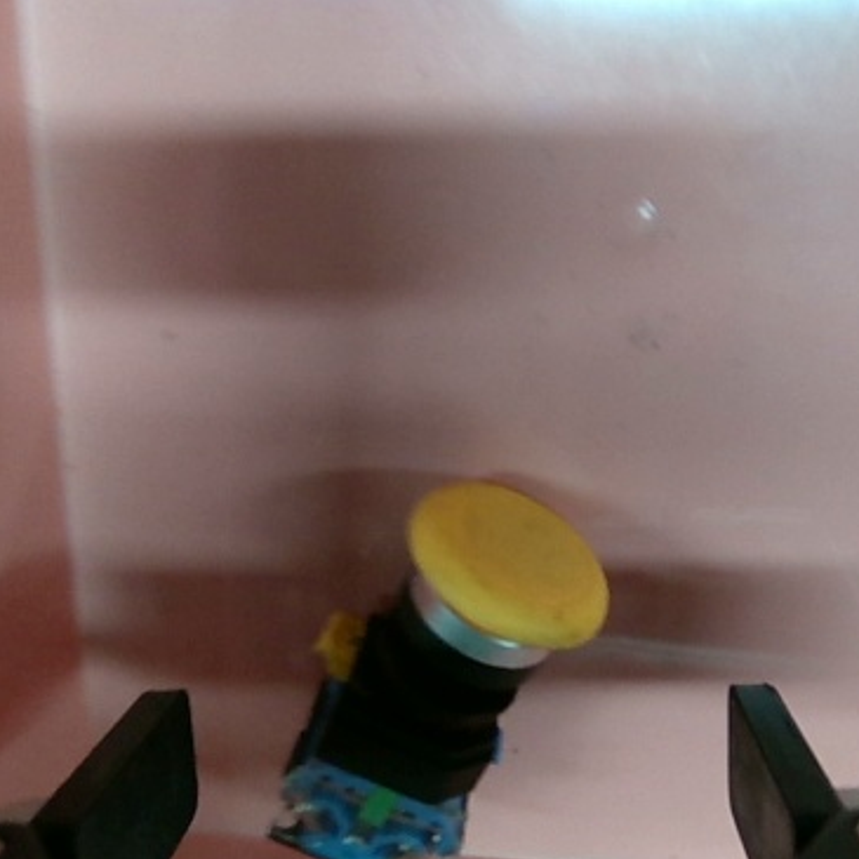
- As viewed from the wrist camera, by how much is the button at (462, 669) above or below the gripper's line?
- 0.6 cm up
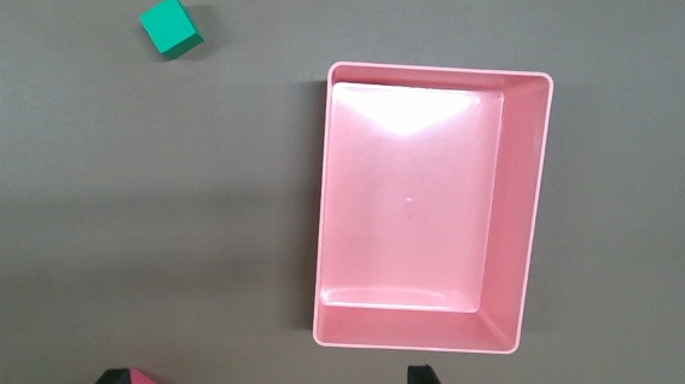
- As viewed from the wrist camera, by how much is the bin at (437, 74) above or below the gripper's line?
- 16.2 cm up
